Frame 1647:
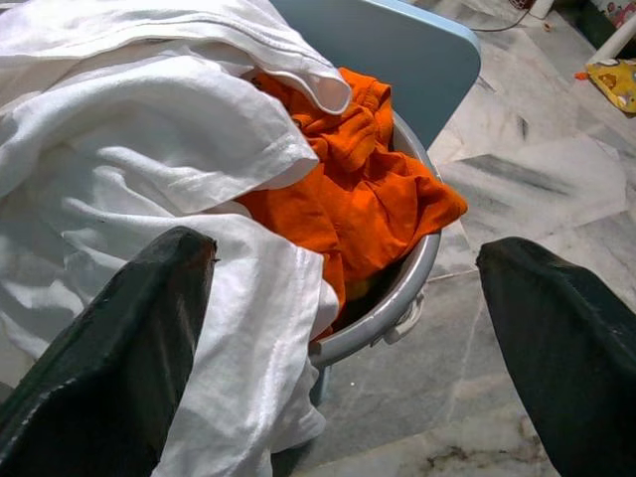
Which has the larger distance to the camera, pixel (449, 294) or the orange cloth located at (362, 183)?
Pixel (449, 294).
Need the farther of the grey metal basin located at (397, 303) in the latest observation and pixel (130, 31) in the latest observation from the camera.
The grey metal basin located at (397, 303) in the latest observation.
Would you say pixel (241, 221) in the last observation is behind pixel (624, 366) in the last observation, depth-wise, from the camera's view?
Yes.
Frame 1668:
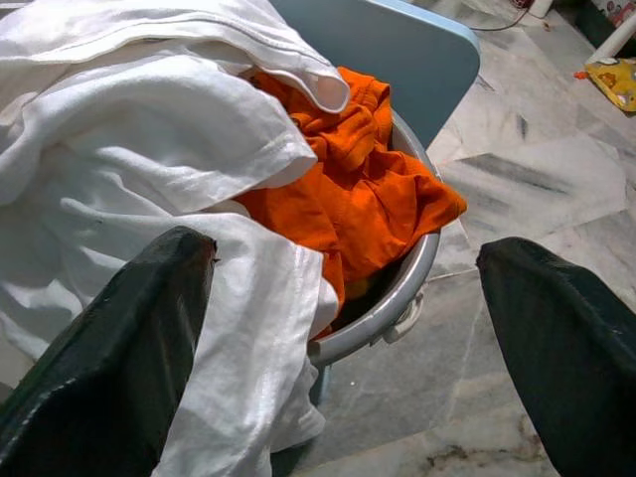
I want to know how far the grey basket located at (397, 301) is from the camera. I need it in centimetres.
27.7 centimeters.
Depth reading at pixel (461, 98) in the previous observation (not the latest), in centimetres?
42.4 centimeters.
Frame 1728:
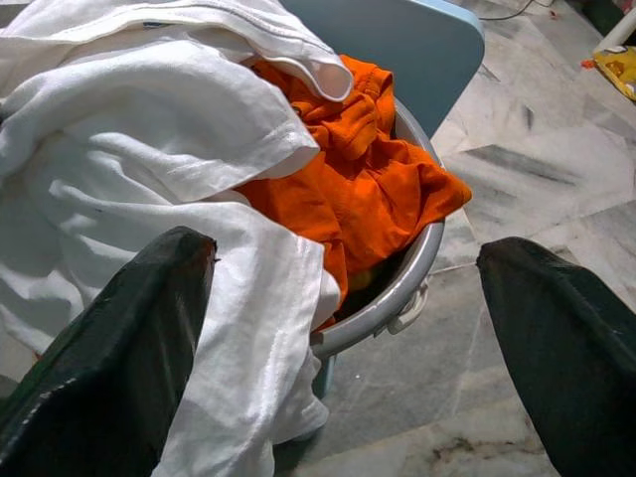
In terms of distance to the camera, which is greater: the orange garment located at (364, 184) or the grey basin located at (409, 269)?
The orange garment.
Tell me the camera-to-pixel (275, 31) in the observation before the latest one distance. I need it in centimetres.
28.7 centimeters.
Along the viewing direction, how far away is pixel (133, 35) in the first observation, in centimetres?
21.5 centimeters.
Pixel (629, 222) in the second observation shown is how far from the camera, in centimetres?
110.6 centimeters.
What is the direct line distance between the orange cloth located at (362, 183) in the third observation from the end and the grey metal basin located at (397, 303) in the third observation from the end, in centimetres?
11.1 centimeters.
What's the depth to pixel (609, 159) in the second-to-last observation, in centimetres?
123.2 centimeters.
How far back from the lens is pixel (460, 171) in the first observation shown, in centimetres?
112.5 centimeters.
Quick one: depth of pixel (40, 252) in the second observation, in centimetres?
19.7 centimeters.
